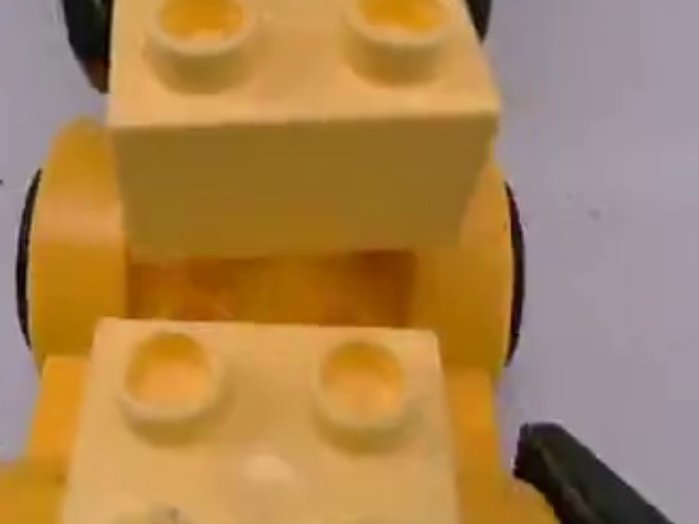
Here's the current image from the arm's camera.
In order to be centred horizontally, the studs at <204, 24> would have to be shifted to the right.
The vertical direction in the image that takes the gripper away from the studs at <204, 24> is down.
